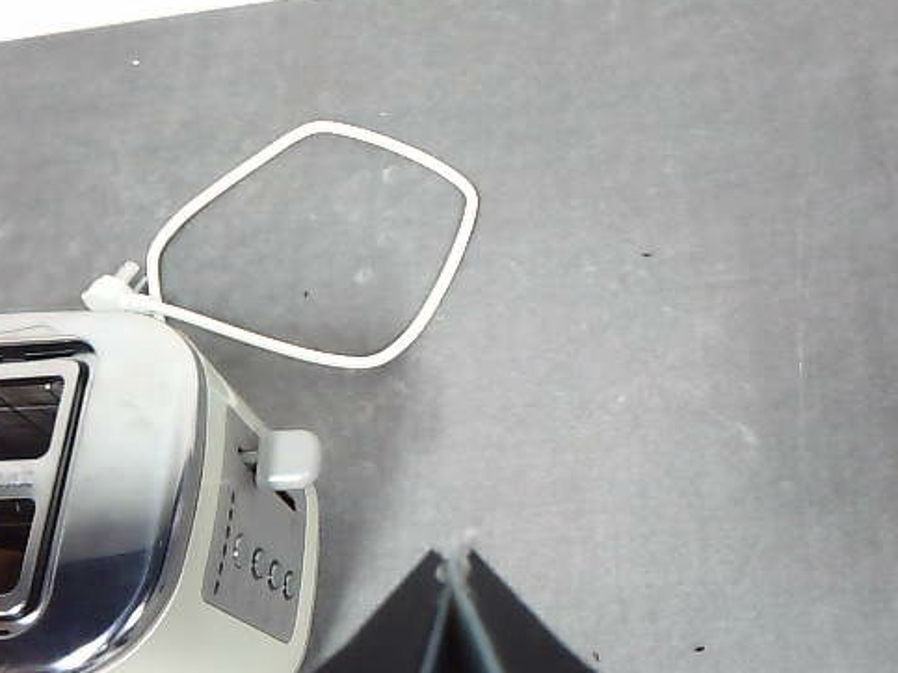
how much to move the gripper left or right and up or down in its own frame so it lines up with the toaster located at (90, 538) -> Move the gripper 13.7 cm left and 8.5 cm down.
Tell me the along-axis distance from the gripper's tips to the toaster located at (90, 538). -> Still 15.5 cm.
